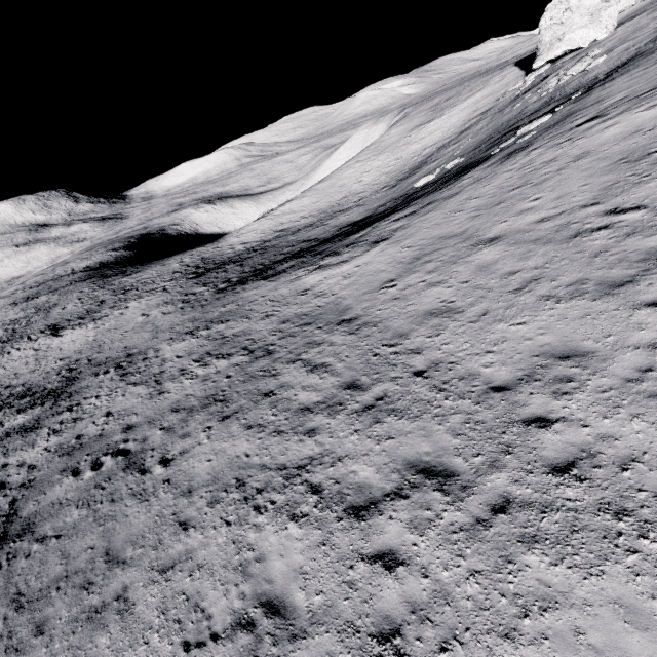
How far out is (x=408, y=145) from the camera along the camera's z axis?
5022 centimetres

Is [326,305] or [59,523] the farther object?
[326,305]

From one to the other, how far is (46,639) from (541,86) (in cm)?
4644

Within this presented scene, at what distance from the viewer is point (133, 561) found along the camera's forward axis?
348 inches

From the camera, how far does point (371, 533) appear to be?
6742mm

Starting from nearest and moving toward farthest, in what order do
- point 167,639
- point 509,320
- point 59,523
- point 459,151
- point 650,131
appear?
1. point 167,639
2. point 509,320
3. point 59,523
4. point 650,131
5. point 459,151

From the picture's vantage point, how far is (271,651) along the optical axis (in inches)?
231

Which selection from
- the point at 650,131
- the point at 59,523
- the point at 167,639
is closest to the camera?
the point at 167,639

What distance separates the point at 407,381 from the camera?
959 centimetres

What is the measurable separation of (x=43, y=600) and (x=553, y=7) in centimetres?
5865

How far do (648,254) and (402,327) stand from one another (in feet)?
22.5

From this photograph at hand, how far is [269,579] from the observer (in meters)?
6.90

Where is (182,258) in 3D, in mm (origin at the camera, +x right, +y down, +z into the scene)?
(-24534, -11794, 55094)

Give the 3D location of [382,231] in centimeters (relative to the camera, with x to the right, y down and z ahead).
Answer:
(362, -652, 2206)

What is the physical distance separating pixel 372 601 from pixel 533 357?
6354 millimetres

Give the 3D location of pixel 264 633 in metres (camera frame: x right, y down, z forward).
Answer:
(-1.20, 5.72, 6.15)

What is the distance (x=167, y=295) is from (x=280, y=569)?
36702mm

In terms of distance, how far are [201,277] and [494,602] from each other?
40.3 meters

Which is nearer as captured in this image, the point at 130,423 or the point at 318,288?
the point at 130,423

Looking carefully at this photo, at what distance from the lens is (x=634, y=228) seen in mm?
9617

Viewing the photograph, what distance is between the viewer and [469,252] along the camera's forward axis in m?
13.4

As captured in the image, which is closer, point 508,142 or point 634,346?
point 634,346

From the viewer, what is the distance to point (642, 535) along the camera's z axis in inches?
192
